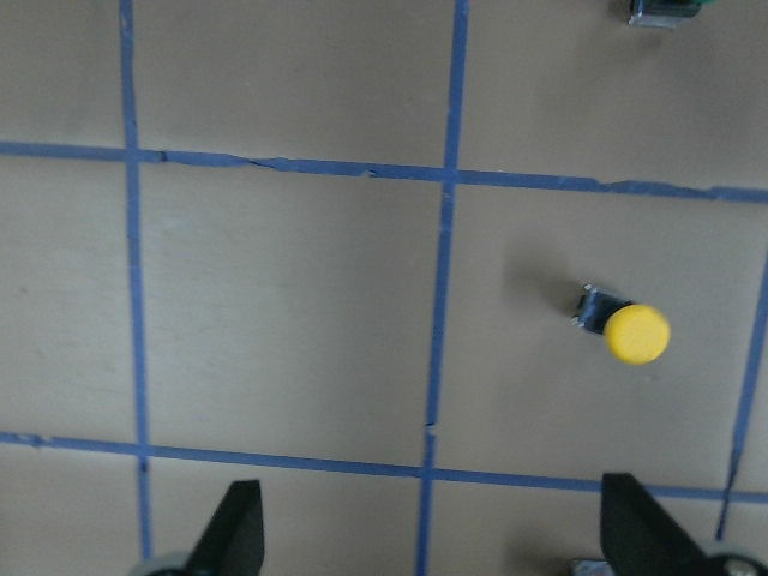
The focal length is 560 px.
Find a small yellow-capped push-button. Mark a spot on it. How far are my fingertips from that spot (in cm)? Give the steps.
Where the fingertips would meet: at (427, 490), depth ≈ 16.0 cm
Small yellow-capped push-button: at (639, 330), depth ≈ 35.5 cm
Forward = object depth − fingertip depth = 35.5 − 16.0 = 19.5 cm
Right of the fingertips ≈ 14.9 cm
Down from the fingertips ≈ -3.2 cm
Total distance = √(forward² + right² + down²) = √(19.5² + 14.9² + (-3.2)²) = 24.7 cm
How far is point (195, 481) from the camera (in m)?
0.48
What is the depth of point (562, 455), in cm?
45.1
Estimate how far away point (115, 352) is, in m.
0.46
